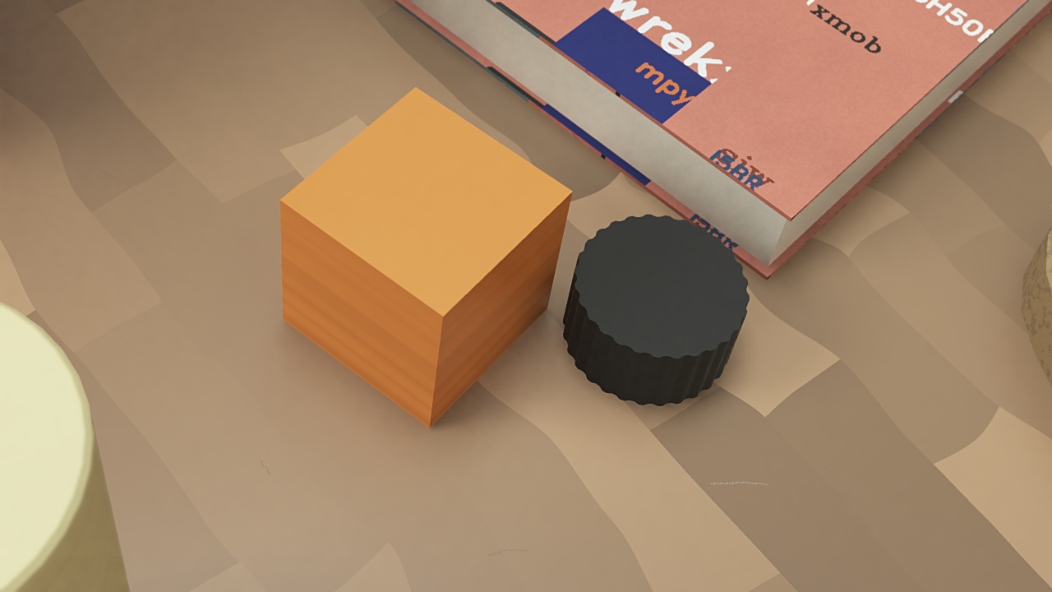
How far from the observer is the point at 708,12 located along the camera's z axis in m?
0.30

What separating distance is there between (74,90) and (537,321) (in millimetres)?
101

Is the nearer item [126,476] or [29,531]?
[29,531]

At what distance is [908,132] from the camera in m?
0.32

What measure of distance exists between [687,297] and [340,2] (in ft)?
0.34

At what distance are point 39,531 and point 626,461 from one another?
133mm

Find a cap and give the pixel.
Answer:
(654, 309)

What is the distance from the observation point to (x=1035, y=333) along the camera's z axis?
0.29 meters

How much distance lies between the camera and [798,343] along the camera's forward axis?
0.28 m

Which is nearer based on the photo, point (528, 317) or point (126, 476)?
point (126, 476)

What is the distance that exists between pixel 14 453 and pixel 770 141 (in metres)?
0.17

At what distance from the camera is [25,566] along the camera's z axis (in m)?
0.15

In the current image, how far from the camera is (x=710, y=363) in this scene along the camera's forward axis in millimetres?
267

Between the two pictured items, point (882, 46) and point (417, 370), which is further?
point (882, 46)

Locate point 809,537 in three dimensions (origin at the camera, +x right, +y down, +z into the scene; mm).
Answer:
(48, 41, 261)

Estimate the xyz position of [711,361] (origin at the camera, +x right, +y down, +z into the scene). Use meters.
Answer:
(0.032, 0.011, 0.266)

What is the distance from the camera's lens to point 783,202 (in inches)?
10.96

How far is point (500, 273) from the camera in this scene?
0.816 feet
